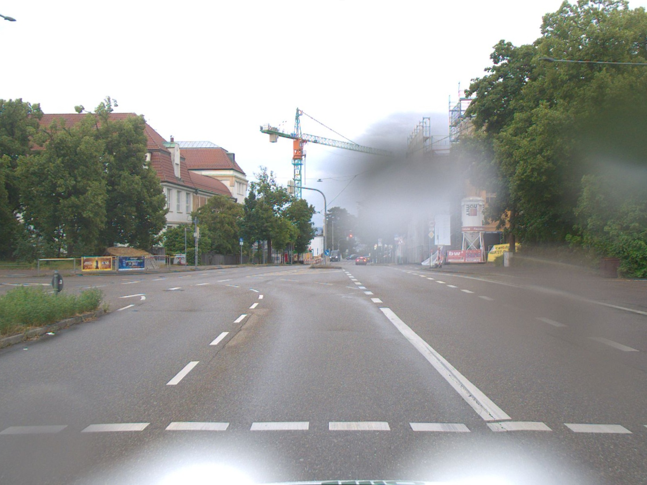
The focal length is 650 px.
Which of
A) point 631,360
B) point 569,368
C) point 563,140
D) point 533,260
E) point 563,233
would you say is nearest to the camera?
point 569,368

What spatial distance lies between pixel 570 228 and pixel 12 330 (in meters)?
33.0

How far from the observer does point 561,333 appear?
1184 cm

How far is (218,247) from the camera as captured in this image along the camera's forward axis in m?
76.9

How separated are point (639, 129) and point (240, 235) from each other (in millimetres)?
48436

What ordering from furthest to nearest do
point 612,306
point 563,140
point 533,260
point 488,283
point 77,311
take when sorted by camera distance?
point 533,260
point 563,140
point 488,283
point 612,306
point 77,311

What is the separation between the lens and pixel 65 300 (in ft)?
42.7

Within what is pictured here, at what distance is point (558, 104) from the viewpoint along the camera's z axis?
35.4m

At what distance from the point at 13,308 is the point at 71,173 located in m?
37.6

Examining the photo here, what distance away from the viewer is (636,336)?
11.4 meters

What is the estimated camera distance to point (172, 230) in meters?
65.0

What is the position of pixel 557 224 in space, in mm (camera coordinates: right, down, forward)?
(13893, -997, 38520)

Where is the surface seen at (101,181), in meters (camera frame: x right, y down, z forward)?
(-16.73, -4.38, 49.53)

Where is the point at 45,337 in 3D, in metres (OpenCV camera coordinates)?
(-4.95, 1.62, 11.79)

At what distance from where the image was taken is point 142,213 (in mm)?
57722

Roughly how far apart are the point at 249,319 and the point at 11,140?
47137 millimetres

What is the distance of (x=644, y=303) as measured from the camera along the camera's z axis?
17.5m

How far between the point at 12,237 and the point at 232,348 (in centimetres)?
4542

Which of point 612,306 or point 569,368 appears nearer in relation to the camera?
point 569,368

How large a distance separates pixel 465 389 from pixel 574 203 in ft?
114

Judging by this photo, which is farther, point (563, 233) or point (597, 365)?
point (563, 233)

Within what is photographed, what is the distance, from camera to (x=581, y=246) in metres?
34.1

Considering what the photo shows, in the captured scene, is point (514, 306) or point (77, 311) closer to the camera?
point (77, 311)
